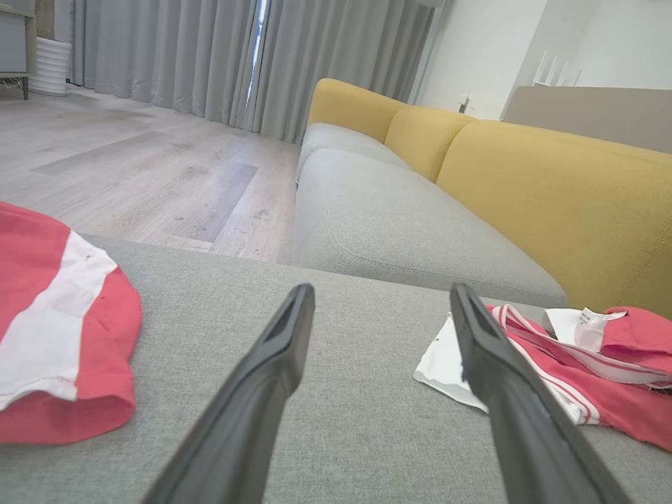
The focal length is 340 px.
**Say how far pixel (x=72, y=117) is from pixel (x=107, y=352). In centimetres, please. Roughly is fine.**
258 centimetres.

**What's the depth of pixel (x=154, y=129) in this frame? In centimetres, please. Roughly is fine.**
245 centimetres.

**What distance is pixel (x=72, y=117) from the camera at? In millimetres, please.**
2186 millimetres.

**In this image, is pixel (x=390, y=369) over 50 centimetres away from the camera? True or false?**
False.

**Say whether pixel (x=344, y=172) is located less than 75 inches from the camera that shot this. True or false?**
True.

